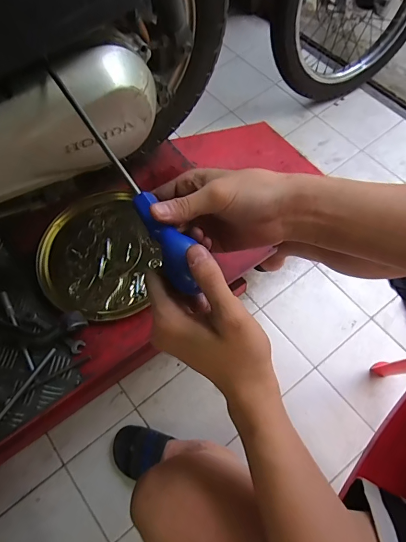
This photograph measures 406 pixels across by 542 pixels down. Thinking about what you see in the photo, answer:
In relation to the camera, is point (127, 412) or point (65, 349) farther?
point (127, 412)

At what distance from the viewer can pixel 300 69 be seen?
1115 mm

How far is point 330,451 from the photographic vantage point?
766mm

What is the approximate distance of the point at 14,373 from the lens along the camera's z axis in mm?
577

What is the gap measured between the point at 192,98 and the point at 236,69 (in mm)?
813

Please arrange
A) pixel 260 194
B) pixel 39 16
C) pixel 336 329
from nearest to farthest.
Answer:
pixel 260 194
pixel 39 16
pixel 336 329

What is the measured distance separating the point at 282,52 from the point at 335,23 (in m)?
0.20

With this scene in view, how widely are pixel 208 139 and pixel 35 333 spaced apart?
2.461 feet

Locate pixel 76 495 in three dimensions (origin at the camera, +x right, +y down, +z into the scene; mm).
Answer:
(-282, 498, 769)

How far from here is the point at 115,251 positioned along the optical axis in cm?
67.0

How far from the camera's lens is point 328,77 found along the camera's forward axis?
1.17m

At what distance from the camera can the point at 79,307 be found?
61.8cm

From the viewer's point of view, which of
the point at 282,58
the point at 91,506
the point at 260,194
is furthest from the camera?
the point at 282,58

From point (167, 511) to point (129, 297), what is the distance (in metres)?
0.38

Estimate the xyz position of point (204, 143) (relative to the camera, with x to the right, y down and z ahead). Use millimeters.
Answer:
(4, -360, 1059)

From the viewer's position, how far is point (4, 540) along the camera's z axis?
743mm

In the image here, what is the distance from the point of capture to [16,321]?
611mm

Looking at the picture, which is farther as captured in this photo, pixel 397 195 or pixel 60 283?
pixel 60 283

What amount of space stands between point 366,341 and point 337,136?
0.68 metres

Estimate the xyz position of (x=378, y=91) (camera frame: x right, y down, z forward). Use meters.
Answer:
(0.606, -0.613, 1.290)

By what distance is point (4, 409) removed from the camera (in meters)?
0.54

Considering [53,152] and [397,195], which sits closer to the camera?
[397,195]

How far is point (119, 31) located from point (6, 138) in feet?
0.60
